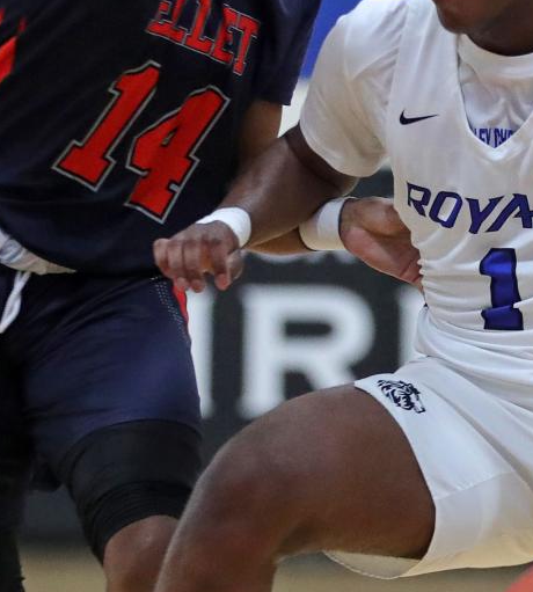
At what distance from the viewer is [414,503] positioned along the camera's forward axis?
6909 mm

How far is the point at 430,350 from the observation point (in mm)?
7585

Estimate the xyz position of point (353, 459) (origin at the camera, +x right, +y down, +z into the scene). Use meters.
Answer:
(0.15, 0.28, 6.84)

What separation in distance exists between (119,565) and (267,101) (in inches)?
58.1

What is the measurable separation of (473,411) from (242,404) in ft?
34.8

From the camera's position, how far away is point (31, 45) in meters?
7.99

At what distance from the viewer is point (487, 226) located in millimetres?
7323

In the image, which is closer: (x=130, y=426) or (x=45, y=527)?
(x=130, y=426)

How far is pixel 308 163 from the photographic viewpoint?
324 inches

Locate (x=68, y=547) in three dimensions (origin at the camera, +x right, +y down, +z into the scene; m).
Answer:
(-0.91, 1.15, 18.33)

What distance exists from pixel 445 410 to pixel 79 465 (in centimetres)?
85

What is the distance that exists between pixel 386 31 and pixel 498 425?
98cm

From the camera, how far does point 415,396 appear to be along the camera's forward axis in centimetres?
726

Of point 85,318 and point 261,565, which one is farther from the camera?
point 85,318

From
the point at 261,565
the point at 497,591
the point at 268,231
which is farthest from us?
the point at 497,591

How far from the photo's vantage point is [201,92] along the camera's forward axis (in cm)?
809

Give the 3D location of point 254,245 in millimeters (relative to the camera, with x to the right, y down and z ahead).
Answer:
(-25, -103, 8042)

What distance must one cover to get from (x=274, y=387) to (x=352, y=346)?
40cm

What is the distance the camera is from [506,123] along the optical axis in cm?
732

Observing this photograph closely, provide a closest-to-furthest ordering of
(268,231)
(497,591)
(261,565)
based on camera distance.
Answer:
(261,565) < (268,231) < (497,591)

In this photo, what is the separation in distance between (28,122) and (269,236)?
541 millimetres

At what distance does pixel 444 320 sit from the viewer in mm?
7595
